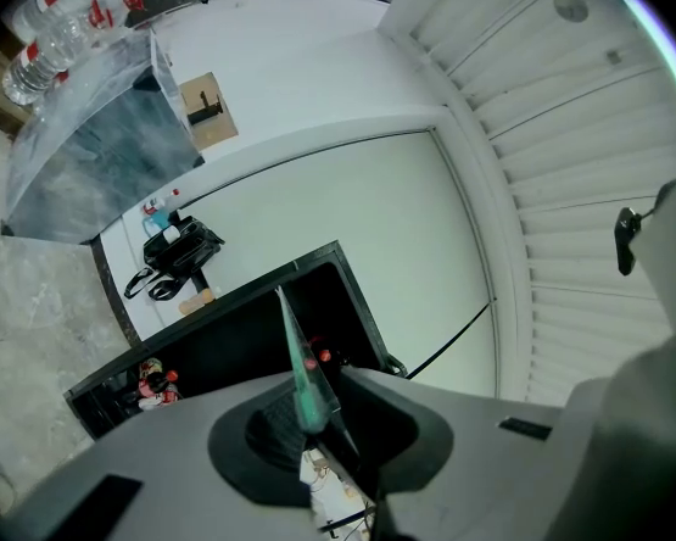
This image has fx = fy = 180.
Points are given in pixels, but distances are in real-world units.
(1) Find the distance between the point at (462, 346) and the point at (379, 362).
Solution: Estimated: 151.3 centimetres.
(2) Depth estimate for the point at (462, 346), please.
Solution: Approximately 145.1 centimetres.
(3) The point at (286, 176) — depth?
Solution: Looks like 103.5 centimetres.
